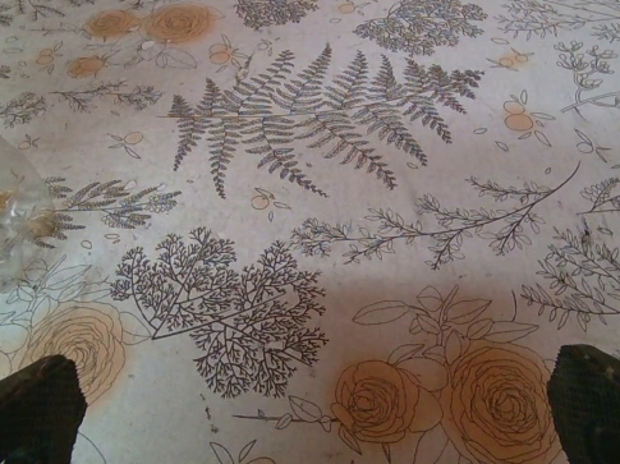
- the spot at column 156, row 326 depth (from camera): 17.9 centimetres.
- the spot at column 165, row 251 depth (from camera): 19.6 centimetres.
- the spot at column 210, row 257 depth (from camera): 19.4 centimetres.
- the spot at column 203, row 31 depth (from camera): 27.5 centimetres.
